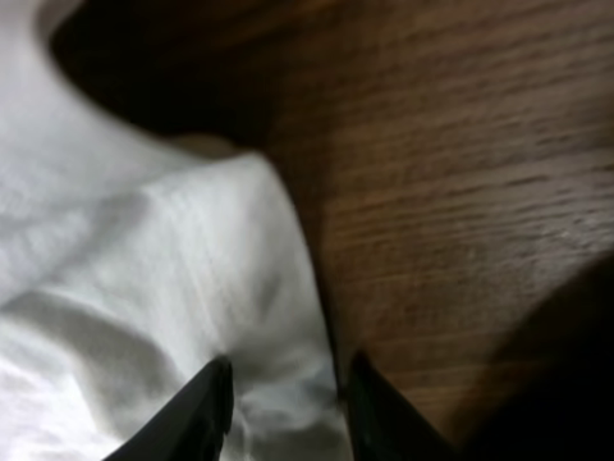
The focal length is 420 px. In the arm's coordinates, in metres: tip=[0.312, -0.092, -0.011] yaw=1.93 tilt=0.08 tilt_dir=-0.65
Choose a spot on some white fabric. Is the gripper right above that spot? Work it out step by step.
White fabric: at (96, 258)
Spot straight below the gripper: (289, 380)
Gap right in the picture ~ -0.040 m
Gap up in the picture ~ 0.030 m
Picture right, in the arm's axes = (cos(yaw), sin(yaw)) = (cos(1.93), sin(1.93)) = (-0.352, 0.936)
Picture up, in the arm's axes = (-sin(yaw), cos(yaw)) = (-0.936, -0.352)
Move = gap right * picture right + gap up * picture up = -0.040 * (-0.352, 0.936) + 0.030 * (-0.936, -0.352) = (-0.014, -0.048) m
New position = tip + move = (0.312, -0.092) + (-0.014, -0.048) = (0.298, -0.140) m
Length of the move = sqrt((-0.014)**2 + (-0.048)**2) = 0.050 m
Lined up (within 0.02 m)? 0.050 >= 0.02, so no
